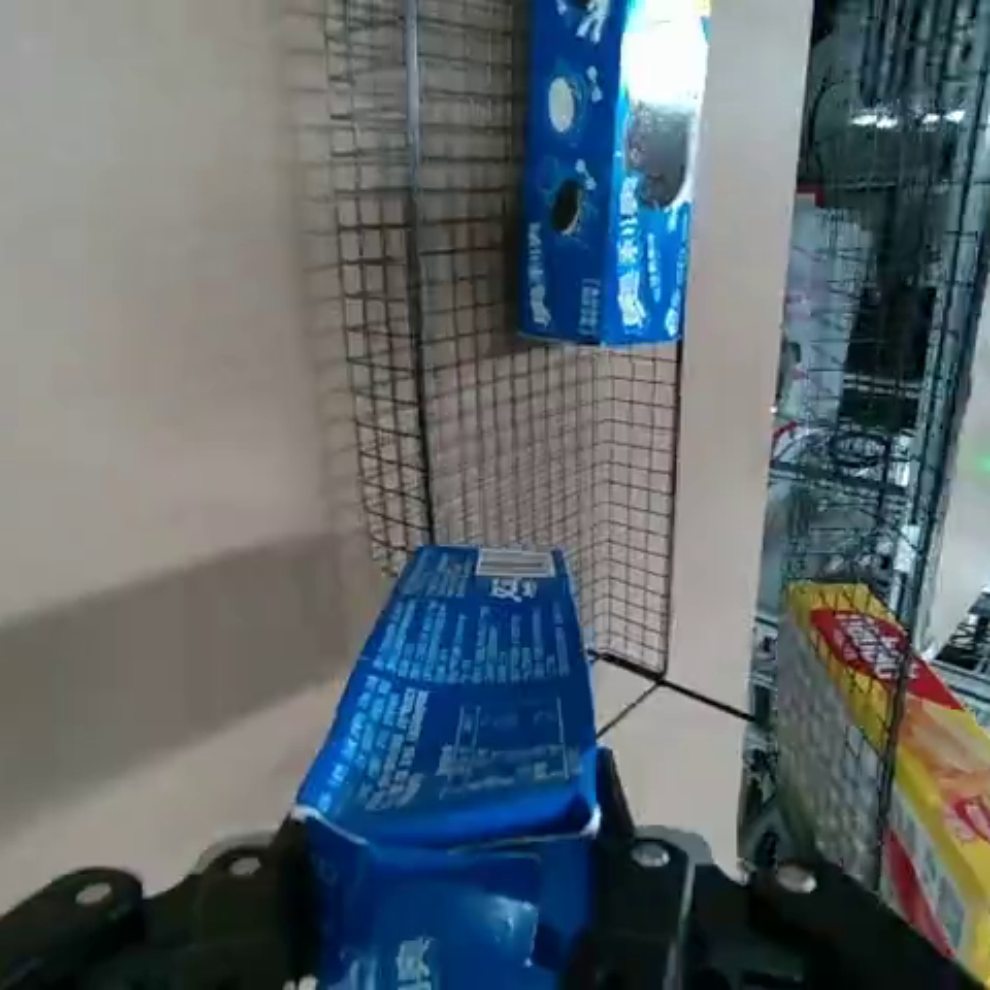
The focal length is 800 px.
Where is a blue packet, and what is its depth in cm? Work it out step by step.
Position in the image: (446, 795)
Opposite edges: (309, 770), (592, 764)
Apparent size = √((592 − 309)² + (770 − 764)²) = 283 px
Real size ≈ 4.8 cm
Distance from the camera = focal length × real size ÷ apparent size = 800 × 4.8 ÷ 283 = 13.6 cm
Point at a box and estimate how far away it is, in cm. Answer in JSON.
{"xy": [617, 81], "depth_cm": 32.0}
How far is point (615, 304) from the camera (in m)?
0.35
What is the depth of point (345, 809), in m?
0.12
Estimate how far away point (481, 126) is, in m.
0.35
